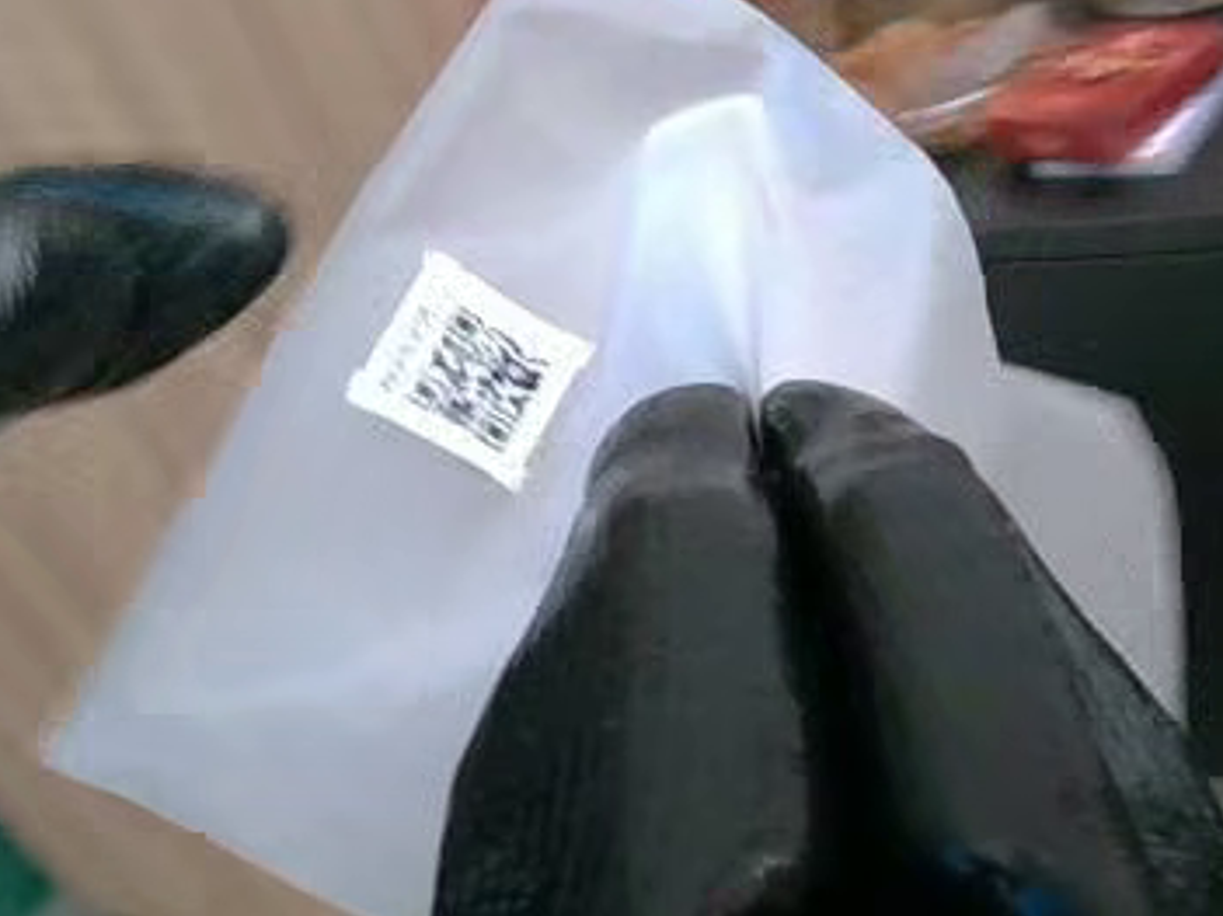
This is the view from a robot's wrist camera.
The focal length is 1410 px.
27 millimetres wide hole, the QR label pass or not Yes
